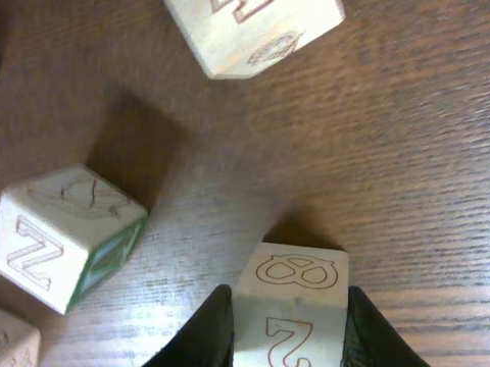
If I exchange the positions of the pale cube at [291, 294] and the pale block at [68, 224], which way does the pale cube at [291, 294] travel in this photo, right or left?
[A] right [B] left
Answer: B
Is the pale cube at [291, 294] the wrong answer to 'which is more to the right in this image, the pale cube at [291, 294] or the pale block at [68, 224]?'
[A] no [B] yes
Answer: A
